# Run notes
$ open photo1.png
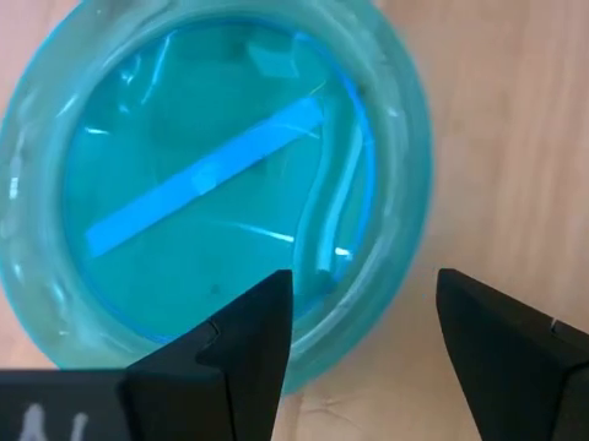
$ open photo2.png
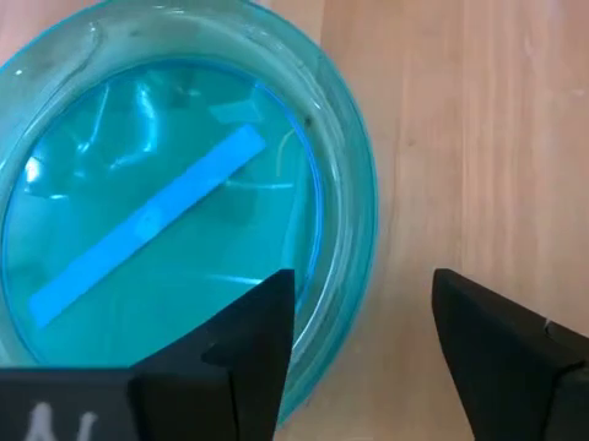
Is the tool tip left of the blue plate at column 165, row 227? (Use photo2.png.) No
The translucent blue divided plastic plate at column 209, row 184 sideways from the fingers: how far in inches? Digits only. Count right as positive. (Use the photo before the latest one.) -2.0
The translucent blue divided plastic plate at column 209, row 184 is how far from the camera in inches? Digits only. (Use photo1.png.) 5.3
